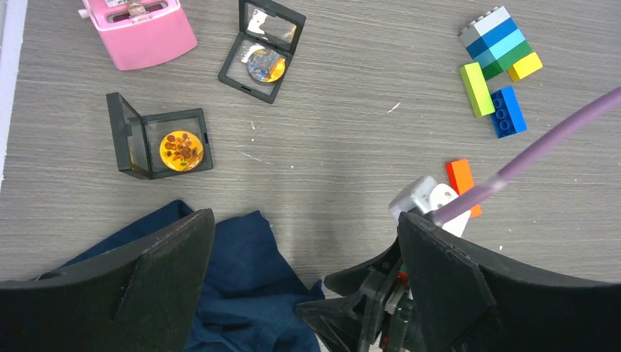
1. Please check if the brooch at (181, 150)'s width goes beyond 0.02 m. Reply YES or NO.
YES
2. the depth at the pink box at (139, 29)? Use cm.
~30.3 cm
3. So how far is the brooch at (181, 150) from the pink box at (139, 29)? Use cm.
~12.2 cm
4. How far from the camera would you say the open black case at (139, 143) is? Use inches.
~12.9 in
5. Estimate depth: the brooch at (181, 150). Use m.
~0.337 m
